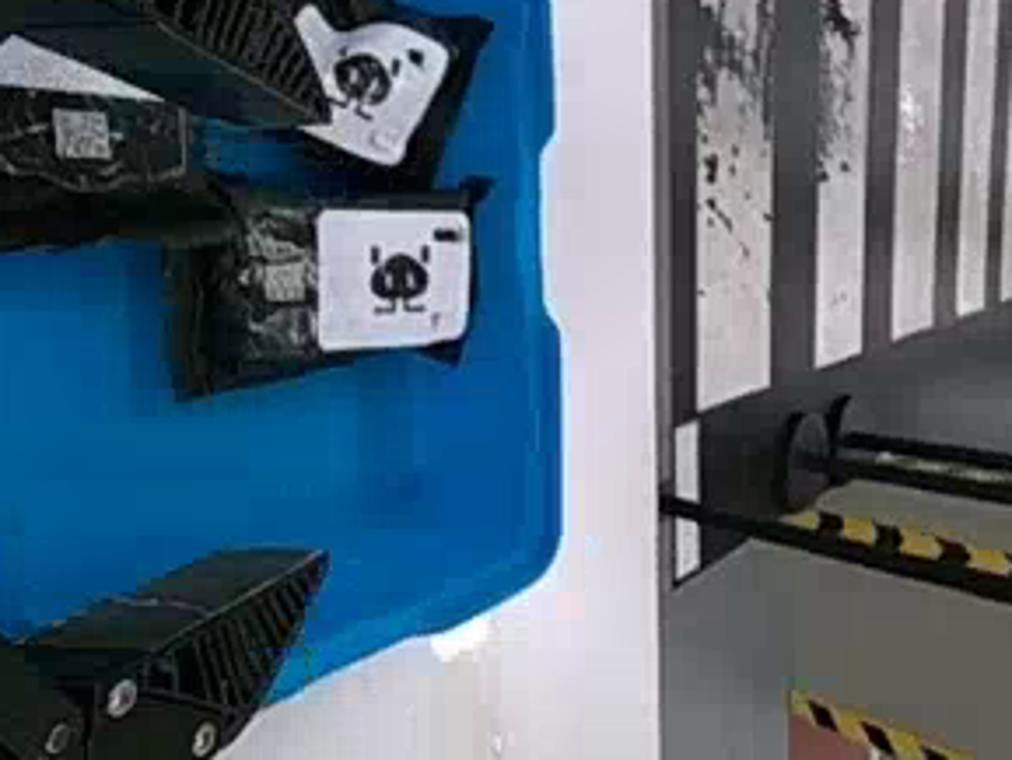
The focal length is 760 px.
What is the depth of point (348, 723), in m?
0.36
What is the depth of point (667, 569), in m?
1.95
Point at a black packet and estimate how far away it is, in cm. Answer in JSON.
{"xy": [82, 173], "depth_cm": 22.9}
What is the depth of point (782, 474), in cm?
237.4
